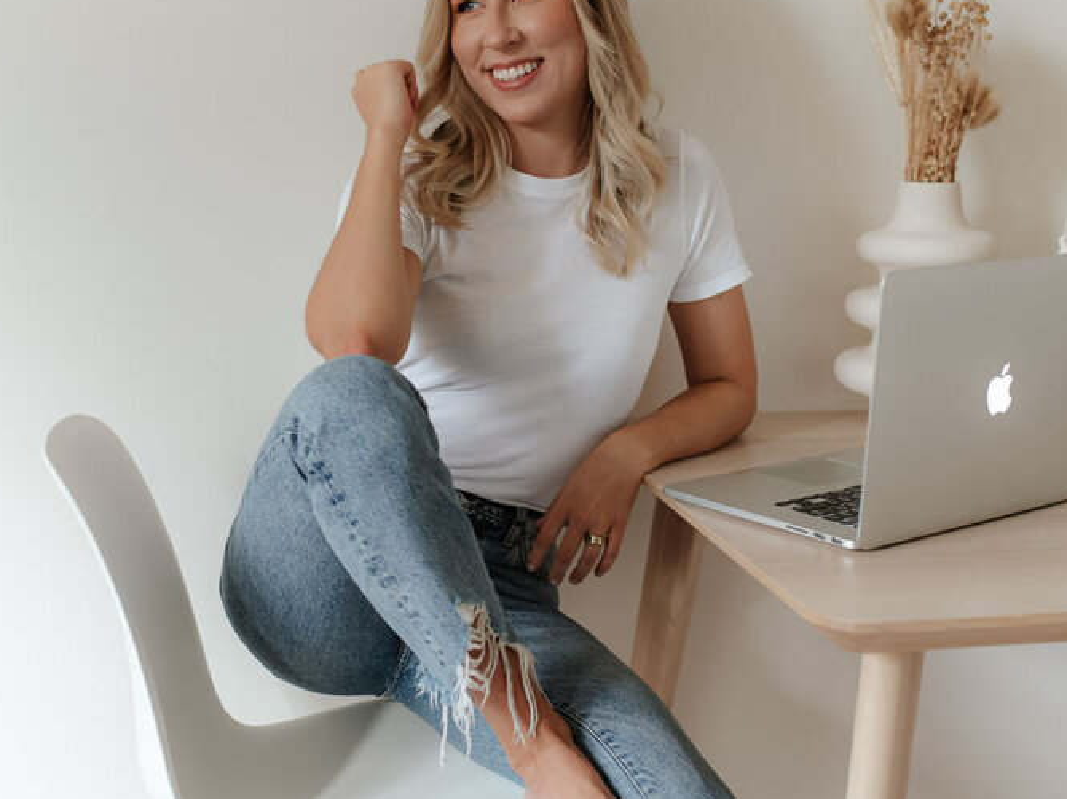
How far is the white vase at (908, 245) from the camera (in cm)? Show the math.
Endpoints: (964, 215), (833, 369)
Actual span ≈ 22.0 cm
Span in the image = sqrt((964 - 833)^2 + (369 - 215)^2) = 202 px
Focal length ≈ 1590 px
Distance from the camera = focal length * actual span / span in the image = 1590 * 22.0 / 202 = 173.2 cm
